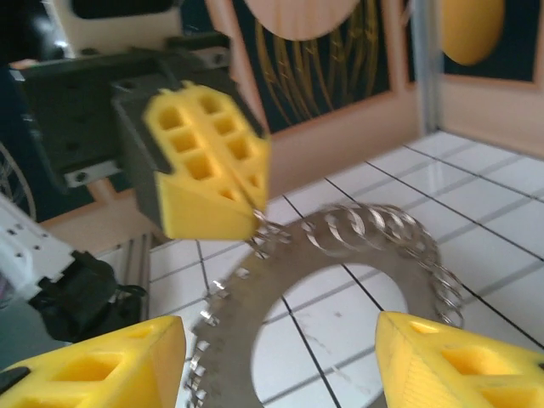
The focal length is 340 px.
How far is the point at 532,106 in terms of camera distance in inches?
23.41

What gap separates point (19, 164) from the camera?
0.624 metres

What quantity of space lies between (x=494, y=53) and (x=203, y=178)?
71.7 cm

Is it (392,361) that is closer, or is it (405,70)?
(392,361)

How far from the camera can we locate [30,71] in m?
0.119

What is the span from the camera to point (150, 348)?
0.072 m

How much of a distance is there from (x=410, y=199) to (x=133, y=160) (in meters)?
0.539

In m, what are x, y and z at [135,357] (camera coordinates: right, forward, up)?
(-0.028, 0.068, -0.030)

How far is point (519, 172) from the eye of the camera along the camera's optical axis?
56.0 centimetres

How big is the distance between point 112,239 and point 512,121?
855 mm

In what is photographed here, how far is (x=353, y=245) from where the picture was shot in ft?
0.446

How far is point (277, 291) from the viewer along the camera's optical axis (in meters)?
0.134

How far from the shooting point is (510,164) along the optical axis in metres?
0.587

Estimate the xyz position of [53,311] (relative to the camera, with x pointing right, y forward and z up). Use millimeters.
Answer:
(-248, 379, -118)

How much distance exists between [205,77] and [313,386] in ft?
1.074

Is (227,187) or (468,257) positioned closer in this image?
(227,187)

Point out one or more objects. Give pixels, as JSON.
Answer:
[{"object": "keyring", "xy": [234, 340]}]

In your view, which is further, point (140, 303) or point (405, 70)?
point (405, 70)
